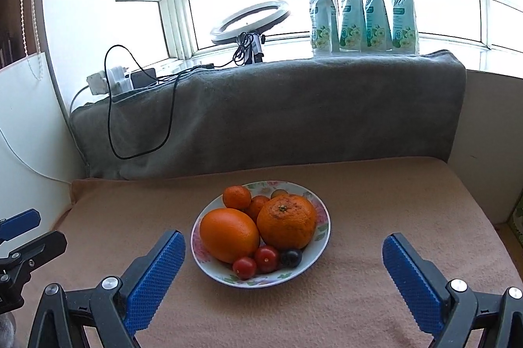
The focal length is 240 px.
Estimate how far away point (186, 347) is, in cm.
18.4
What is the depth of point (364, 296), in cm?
21.8
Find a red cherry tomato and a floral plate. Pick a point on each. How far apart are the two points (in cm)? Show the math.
Red cherry tomato: pixel (266, 257), depth ≈ 24.9 cm
Floral plate: pixel (219, 271), depth ≈ 25.0 cm
Difference in the image plane ≈ 5.9 cm
Depth difference = 25.0 - 24.9 = 0.1 cm
Total distance = √(difference in the image plane² + depth difference²) = √(5.9² + 0.1²) = 5.9 cm
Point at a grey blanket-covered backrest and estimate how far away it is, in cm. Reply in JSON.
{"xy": [331, 108], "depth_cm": 35.9}
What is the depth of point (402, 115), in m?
0.354
